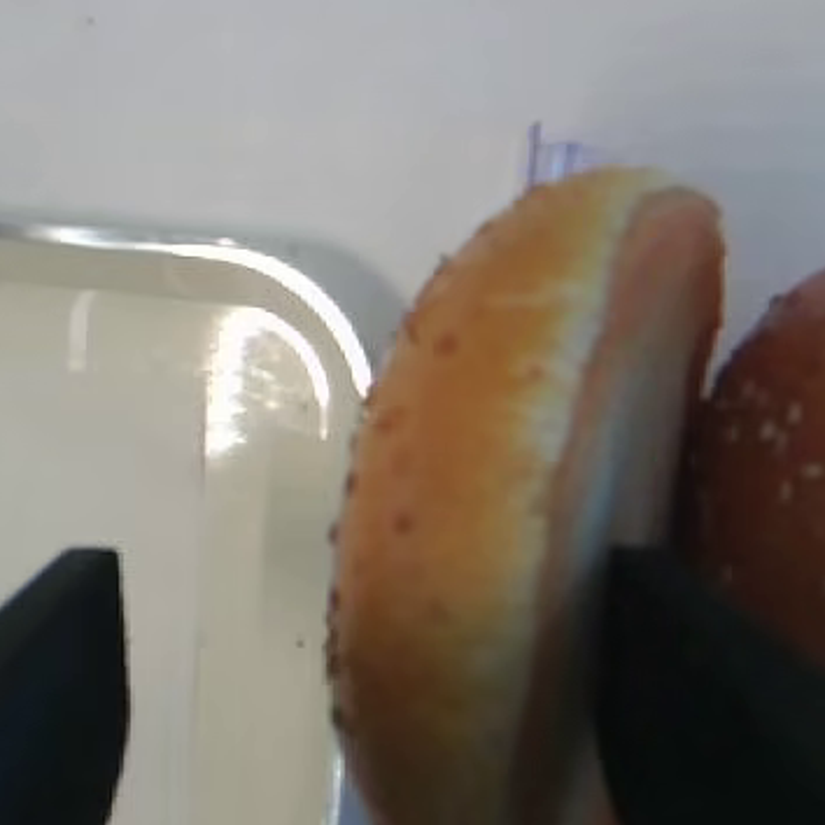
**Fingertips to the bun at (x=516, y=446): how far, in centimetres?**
Estimated at 3 centimeters.

